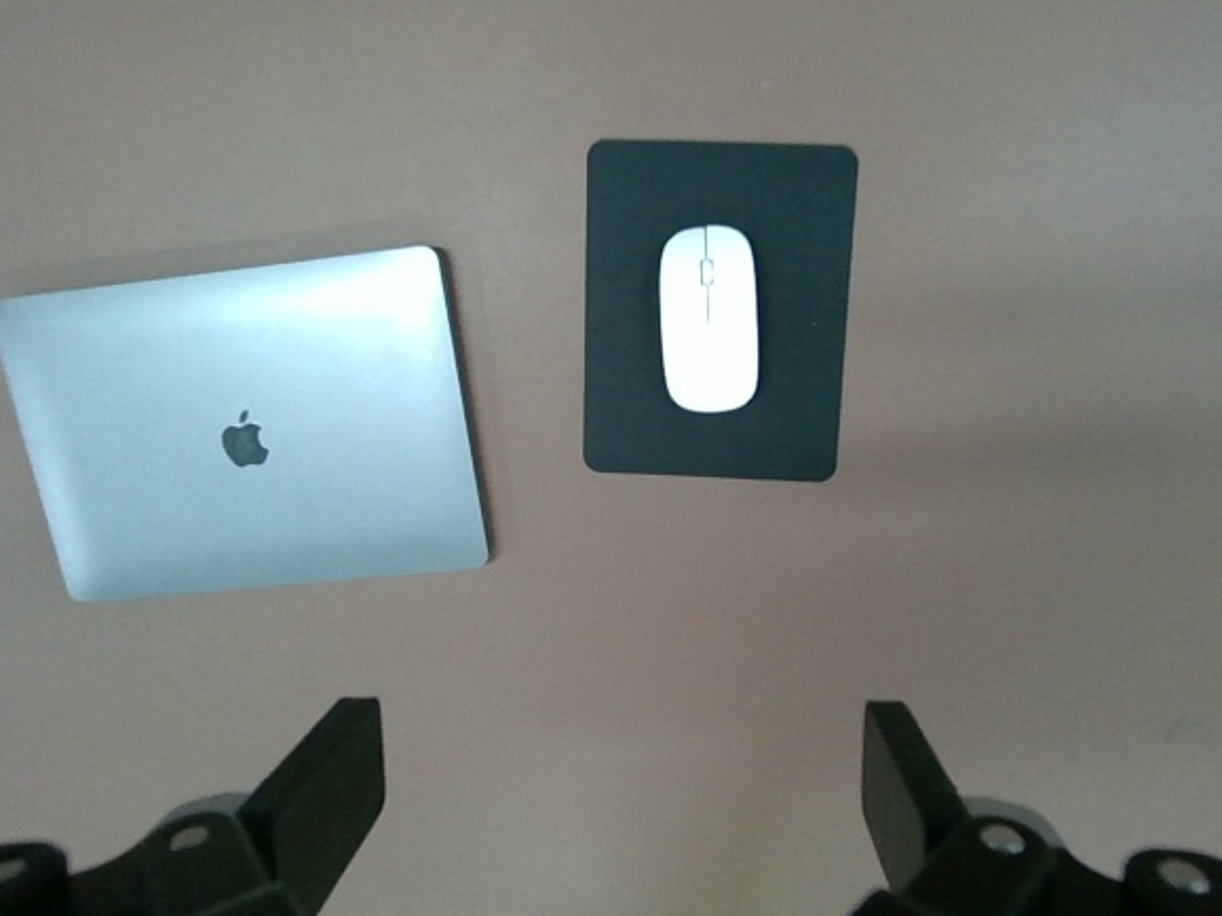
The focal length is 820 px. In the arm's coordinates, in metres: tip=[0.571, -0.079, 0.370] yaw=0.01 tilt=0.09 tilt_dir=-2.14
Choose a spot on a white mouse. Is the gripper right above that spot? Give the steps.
White mouse: at (705, 277)
Going straight down, the gripper lands at: (687, 433)
Error right in the picture ~ 0.015 m
Error up in the picture ~ 0.099 m
Picture right, in the arm's axes = (cos(yaw), sin(yaw)) = (cos(0.01), sin(0.01)) = (1.000, 0.010)
Picture up, in the arm's axes = (-sin(yaw), cos(yaw)) = (-0.010, 1.000)
Move = error right * picture right + error up * picture up = 0.015 * (1.000, 0.010) + 0.099 * (-0.010, 1.000) = (0.014, 0.099) m
Goal = tip + move = (0.571, -0.079) + (0.014, 0.099) = (0.585, 0.020) m
Length of the move = sqrt(0.014**2 + 0.099**2) = 0.100 m
Lined up (within 0.02 m)? 0.100 >= 0.02, so no
